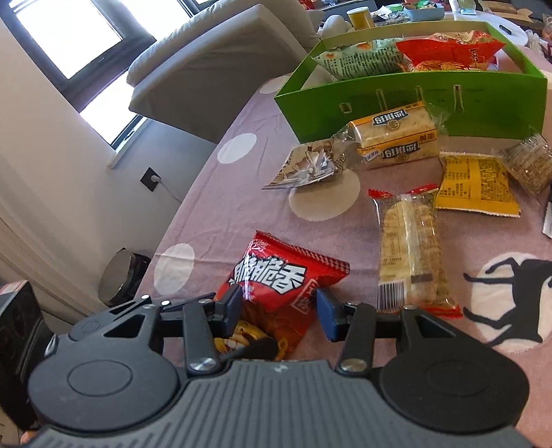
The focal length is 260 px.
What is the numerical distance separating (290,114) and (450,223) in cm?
18.4

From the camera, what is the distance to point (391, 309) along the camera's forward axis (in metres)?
0.124

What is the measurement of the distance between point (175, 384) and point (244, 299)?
8.7 centimetres

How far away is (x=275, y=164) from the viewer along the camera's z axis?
0.282 metres

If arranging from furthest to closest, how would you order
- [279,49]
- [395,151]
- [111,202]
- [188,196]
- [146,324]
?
[111,202] > [279,49] > [188,196] > [395,151] > [146,324]

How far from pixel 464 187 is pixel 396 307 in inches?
3.75

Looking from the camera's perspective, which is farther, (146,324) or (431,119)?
(431,119)

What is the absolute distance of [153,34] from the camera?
1050mm

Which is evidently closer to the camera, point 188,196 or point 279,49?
point 188,196

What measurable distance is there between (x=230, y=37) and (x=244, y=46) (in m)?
0.040

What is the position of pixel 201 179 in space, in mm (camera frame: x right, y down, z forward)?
(-110, -71, 351)

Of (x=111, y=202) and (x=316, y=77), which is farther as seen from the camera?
(x=111, y=202)

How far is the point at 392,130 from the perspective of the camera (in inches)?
6.59

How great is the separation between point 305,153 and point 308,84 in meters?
0.120

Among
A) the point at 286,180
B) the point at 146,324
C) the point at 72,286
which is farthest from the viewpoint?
the point at 72,286

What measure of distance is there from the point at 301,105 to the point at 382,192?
123mm

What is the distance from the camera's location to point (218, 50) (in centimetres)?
45.2

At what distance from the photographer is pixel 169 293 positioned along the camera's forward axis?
0.249 m

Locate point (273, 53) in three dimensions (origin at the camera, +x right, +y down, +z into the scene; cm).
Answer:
(-1.1, -38.9, 47.2)

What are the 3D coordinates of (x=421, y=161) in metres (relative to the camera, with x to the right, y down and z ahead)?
(0.120, -0.057, 0.186)

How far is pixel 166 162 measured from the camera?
3.538ft

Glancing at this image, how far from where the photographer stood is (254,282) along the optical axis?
13.3 centimetres

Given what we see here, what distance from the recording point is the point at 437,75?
0.471ft
